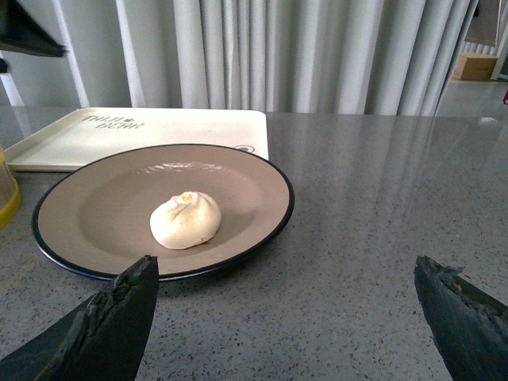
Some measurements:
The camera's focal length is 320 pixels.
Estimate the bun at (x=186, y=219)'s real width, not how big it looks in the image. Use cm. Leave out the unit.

5.9

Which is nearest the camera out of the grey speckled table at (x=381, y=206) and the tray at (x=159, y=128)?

grey speckled table

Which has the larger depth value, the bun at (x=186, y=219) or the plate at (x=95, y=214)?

plate

